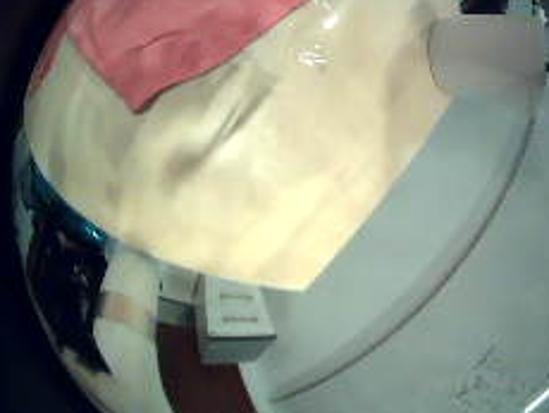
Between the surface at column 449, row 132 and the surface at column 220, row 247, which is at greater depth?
The surface at column 449, row 132.
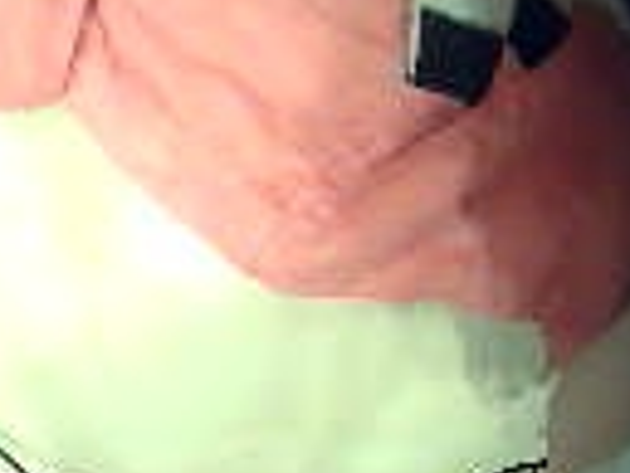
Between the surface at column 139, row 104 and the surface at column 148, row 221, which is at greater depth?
The surface at column 148, row 221.
